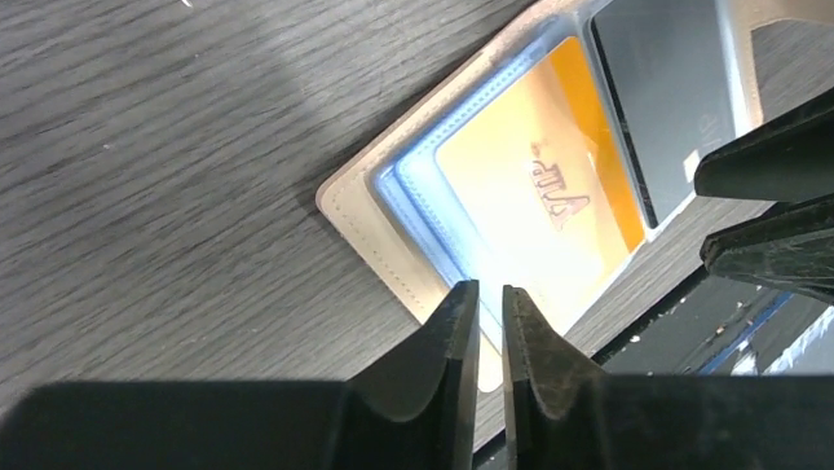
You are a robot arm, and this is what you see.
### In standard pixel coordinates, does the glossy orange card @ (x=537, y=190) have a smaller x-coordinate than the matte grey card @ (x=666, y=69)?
Yes

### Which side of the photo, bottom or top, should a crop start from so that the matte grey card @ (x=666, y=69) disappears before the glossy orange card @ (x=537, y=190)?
Top

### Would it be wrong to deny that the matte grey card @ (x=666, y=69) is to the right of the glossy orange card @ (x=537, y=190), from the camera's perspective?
Yes

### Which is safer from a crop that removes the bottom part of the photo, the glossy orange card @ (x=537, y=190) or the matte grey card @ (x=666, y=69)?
The matte grey card

